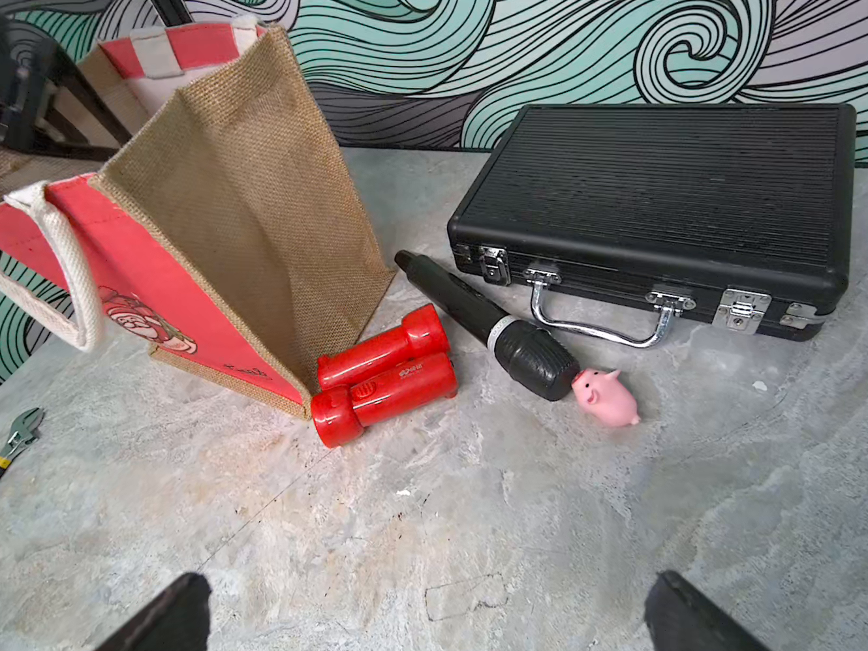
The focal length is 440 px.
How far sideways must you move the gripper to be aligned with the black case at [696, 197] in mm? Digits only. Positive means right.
224
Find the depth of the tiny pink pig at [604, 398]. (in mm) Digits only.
315
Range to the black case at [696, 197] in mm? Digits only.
360
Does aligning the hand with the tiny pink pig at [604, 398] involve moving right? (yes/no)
Yes.
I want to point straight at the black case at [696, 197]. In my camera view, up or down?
up
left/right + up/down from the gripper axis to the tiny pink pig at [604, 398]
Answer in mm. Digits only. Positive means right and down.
[131, 84]
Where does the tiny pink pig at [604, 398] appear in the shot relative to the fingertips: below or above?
Above.
